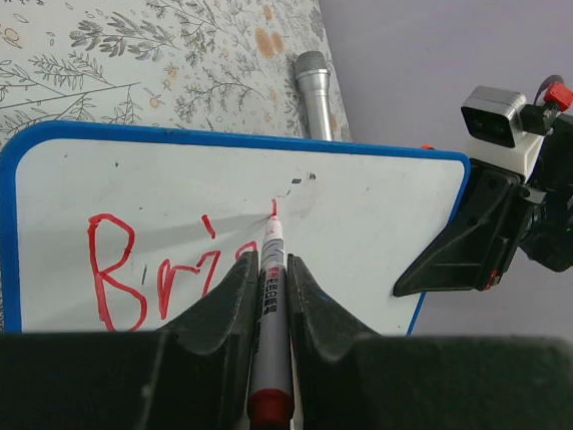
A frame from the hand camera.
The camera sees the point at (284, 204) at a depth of 20.8 centimeters.
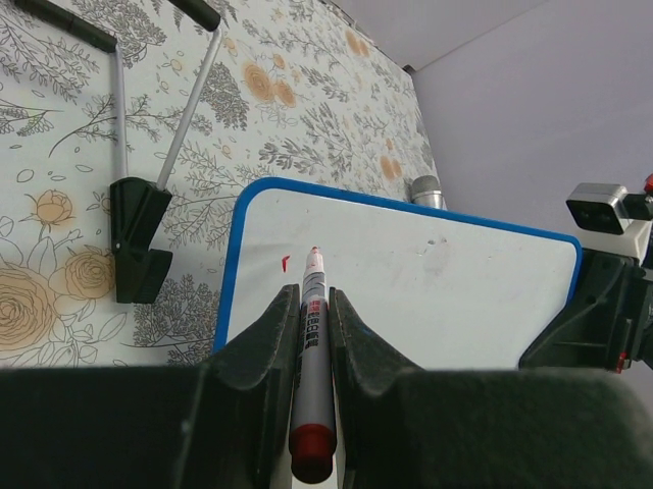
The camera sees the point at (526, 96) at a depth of 74.0 centimeters.
